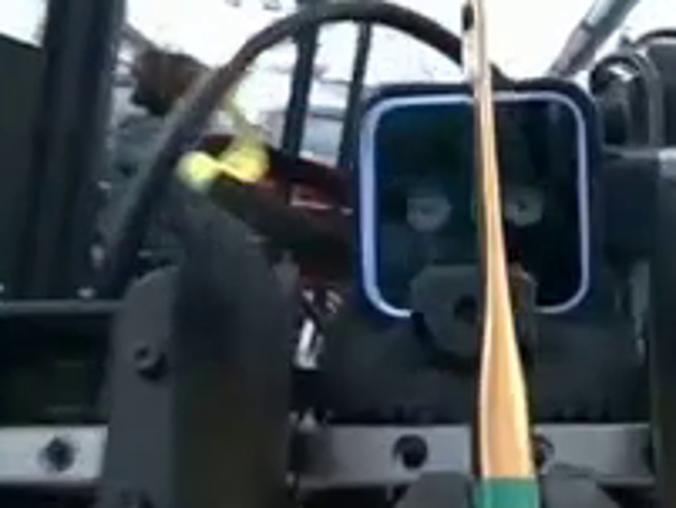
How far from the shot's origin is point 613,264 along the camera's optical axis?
0.20 m

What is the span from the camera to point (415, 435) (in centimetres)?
18.5

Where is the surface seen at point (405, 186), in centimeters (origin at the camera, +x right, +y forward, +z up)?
(1.3, 20.6, 1.2)

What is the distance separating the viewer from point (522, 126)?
205 mm

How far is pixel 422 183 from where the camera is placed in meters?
0.21

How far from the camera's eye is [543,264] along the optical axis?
0.666 ft

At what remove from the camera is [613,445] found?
17.7 cm

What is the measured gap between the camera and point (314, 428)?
19.0 cm

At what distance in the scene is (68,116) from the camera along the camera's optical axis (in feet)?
1.95

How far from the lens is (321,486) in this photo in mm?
185
